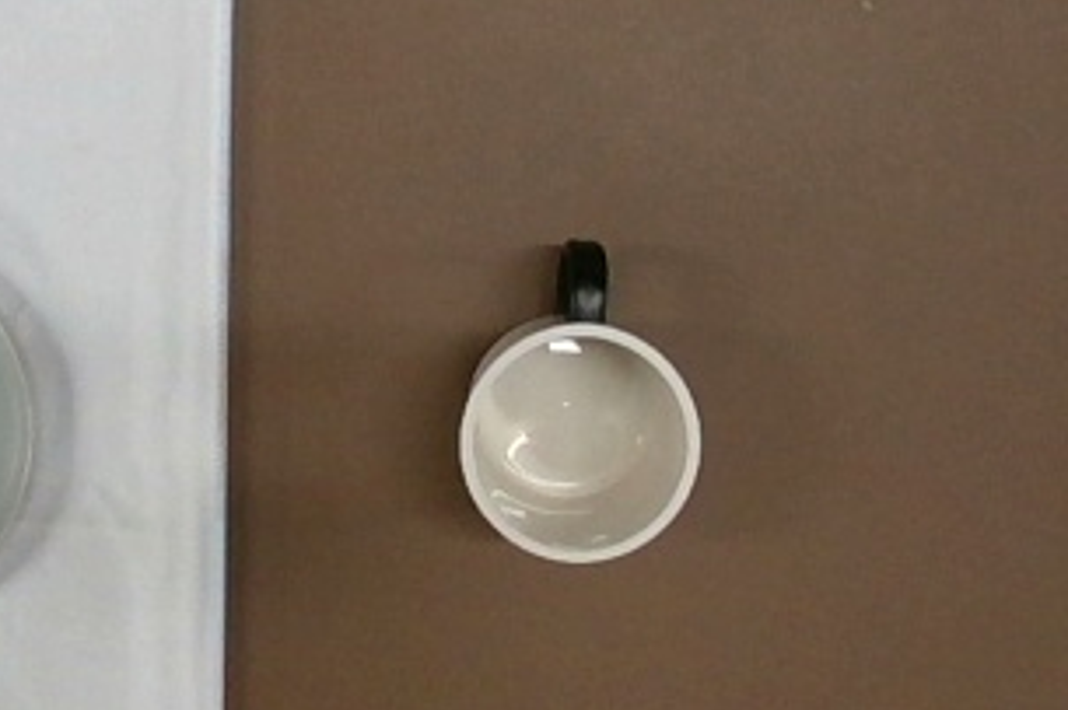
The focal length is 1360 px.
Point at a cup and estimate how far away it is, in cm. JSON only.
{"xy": [583, 435], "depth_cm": 61.4}
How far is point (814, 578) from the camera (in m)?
0.621
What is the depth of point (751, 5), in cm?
60.1
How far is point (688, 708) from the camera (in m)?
0.628
